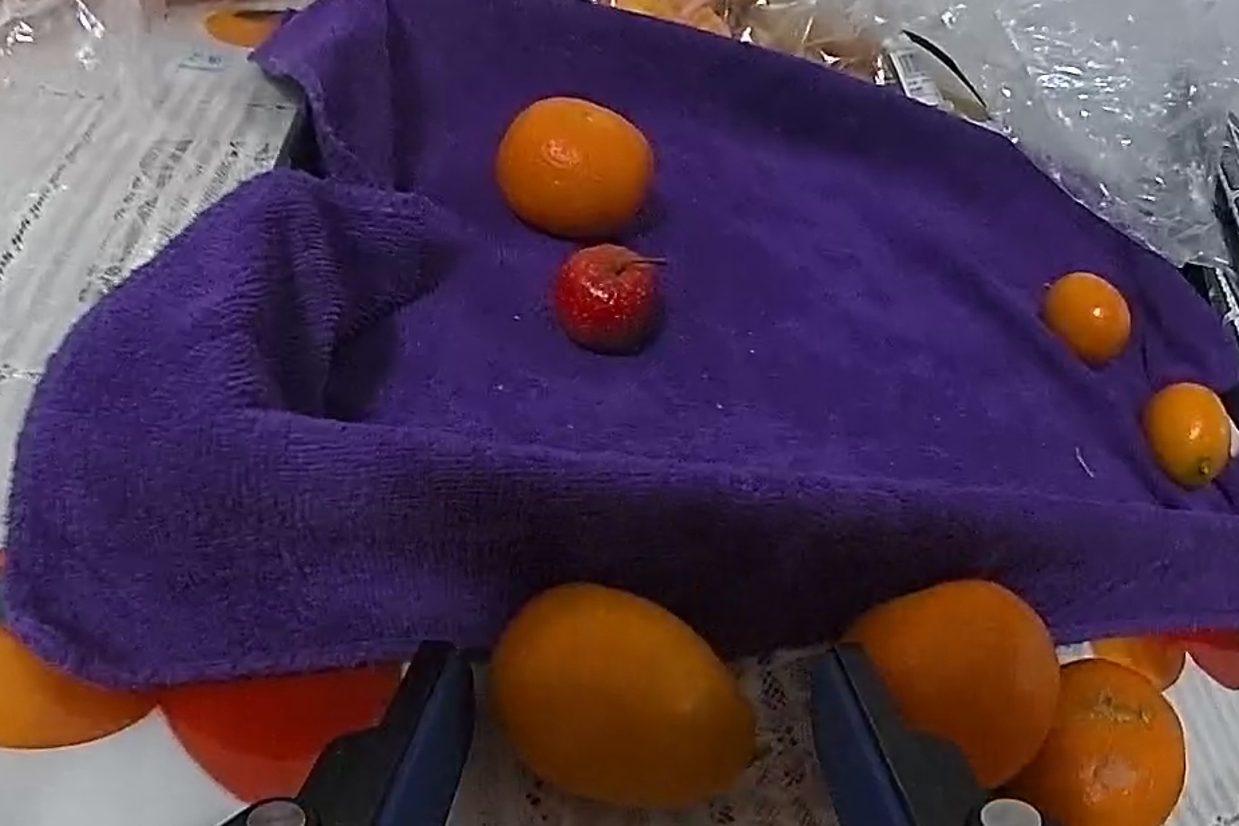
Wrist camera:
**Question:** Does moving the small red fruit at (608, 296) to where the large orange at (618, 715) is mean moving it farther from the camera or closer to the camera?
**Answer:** closer

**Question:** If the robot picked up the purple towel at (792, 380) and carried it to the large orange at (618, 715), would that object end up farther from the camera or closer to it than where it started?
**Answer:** closer

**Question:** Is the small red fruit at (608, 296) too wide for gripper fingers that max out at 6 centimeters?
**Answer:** no

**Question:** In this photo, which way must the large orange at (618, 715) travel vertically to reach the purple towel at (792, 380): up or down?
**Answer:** up

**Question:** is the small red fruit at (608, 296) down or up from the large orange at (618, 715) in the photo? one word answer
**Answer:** up

